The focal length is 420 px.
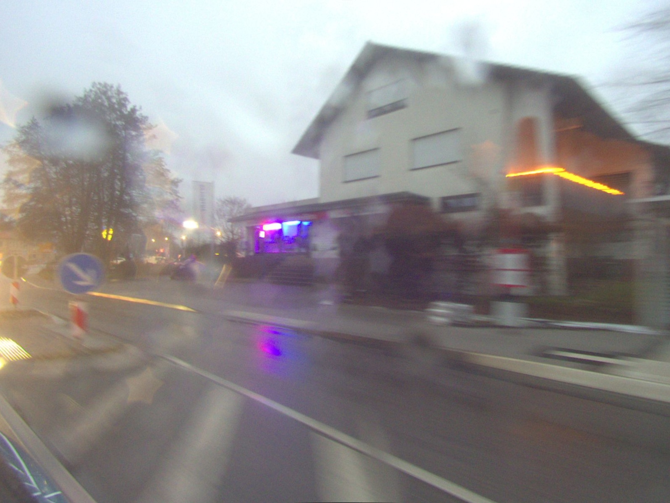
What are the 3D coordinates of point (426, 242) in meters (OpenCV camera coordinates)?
(2.72, -0.27, 12.29)

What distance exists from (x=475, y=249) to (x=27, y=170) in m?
45.9

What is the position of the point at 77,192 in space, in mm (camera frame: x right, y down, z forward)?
(-21459, -4781, 35718)

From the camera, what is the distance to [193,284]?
2502 cm

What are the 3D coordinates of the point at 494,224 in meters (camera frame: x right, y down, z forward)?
(3.62, -0.59, 9.33)

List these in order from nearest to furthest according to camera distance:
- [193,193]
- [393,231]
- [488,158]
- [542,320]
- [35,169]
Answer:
[542,320]
[393,231]
[488,158]
[193,193]
[35,169]

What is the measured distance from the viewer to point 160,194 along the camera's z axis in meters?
43.1

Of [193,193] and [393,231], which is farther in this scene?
[193,193]

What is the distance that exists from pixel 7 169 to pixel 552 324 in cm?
5060

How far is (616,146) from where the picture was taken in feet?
65.4

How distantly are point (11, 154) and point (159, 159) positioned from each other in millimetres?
14454

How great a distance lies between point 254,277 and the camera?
74.2ft

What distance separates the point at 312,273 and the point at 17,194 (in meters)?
36.1

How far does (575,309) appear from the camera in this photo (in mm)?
10399

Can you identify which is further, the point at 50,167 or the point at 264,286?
the point at 50,167

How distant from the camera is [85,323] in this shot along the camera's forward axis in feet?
33.8

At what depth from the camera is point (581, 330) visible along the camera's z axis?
8485 mm

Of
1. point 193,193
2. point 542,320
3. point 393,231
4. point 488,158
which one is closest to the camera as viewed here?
point 542,320

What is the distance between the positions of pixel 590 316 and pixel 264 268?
53.1 feet

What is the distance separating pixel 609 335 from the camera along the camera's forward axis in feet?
25.8

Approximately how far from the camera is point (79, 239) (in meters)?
39.5

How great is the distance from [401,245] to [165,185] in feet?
109
